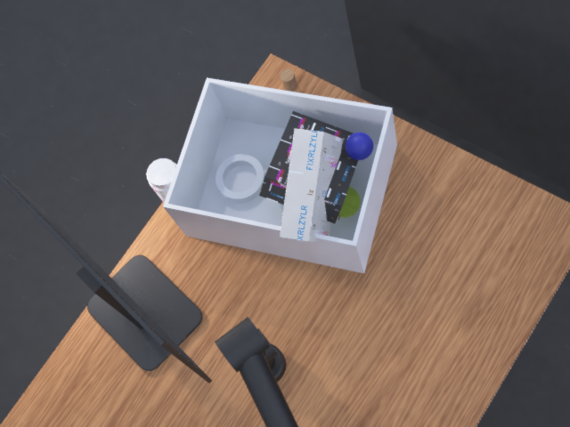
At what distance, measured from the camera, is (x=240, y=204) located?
196.3cm

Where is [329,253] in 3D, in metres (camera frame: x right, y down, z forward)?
(0.089, 0.079, 1.791)

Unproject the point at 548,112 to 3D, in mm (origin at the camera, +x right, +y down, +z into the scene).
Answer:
(645, -248, 2206)

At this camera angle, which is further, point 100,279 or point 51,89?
point 51,89

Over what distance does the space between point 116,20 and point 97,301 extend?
1.373 m

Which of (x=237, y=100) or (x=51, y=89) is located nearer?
(x=237, y=100)

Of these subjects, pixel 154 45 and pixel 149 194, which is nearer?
pixel 149 194

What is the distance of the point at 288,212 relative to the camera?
1.695m

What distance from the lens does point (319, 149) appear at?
167.8 centimetres

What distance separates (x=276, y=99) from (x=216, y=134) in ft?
0.617

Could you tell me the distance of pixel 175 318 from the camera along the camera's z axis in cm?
188.4

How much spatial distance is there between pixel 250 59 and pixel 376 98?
0.430 meters

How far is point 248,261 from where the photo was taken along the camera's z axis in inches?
75.35

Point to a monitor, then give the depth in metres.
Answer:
[142,290], 1.921 metres

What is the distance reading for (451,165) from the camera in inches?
75.40

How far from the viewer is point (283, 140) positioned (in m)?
1.821

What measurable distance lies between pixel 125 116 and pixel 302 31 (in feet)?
2.051

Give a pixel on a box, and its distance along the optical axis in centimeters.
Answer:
(309, 184), 168.3 centimeters

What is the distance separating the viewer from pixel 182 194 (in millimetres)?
1870
